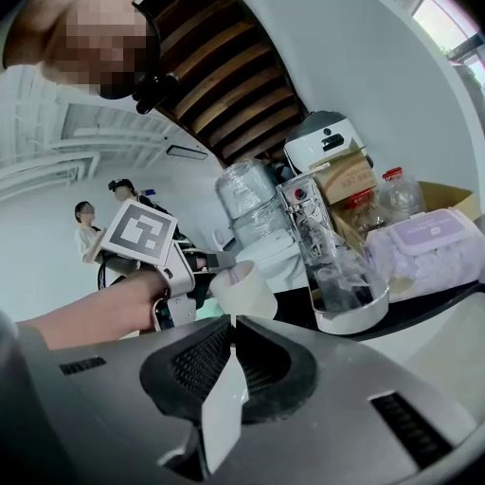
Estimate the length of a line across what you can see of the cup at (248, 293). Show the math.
Physical size ≈ 8.1 cm
Edges: (221, 309), (266, 284)
Size in pixels = sqrt((266 - 221)^2 + (309 - 284)^2) = 51 px
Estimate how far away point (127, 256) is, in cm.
11.6
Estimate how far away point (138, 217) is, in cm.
13.5
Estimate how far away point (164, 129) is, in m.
1.826
